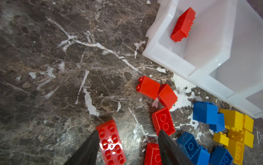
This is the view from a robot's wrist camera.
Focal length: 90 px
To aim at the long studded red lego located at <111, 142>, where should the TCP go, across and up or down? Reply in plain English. About 2.6 centimeters to the left and 5.7 centimeters down.
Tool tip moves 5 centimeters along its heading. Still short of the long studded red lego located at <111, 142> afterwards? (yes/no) No
